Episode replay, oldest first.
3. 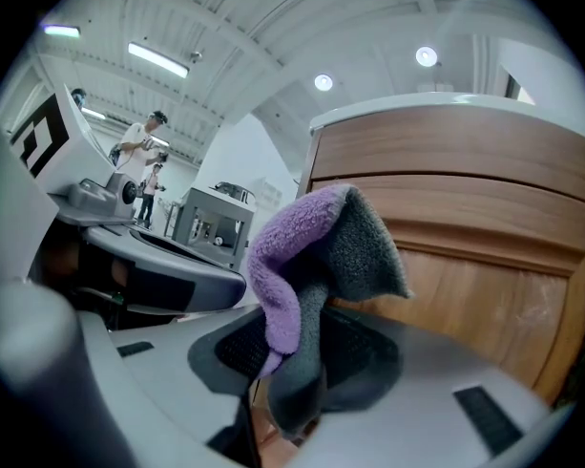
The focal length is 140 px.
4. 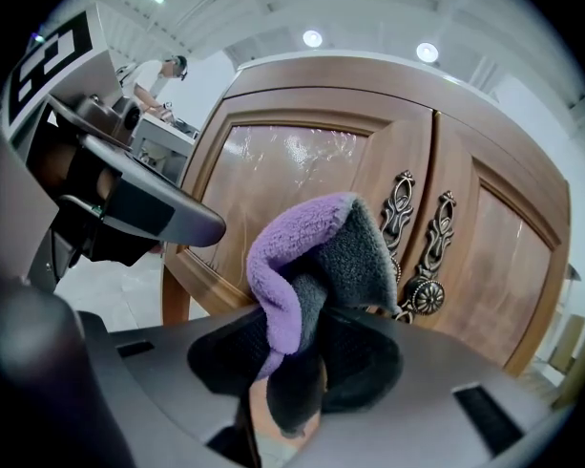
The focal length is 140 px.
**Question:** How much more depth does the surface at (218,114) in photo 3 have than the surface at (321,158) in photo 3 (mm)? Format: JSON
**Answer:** {"estimate_mm": 2232}

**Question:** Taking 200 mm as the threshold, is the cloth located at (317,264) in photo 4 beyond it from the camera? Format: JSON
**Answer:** {"estimate": false}

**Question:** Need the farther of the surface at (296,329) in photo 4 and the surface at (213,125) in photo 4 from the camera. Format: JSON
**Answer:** {"estimate": "surface at (213,125) in photo 4"}

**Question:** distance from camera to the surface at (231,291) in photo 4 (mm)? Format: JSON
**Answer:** {"estimate_mm": 139}

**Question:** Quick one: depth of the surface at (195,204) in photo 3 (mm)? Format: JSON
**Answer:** {"estimate_mm": 654}

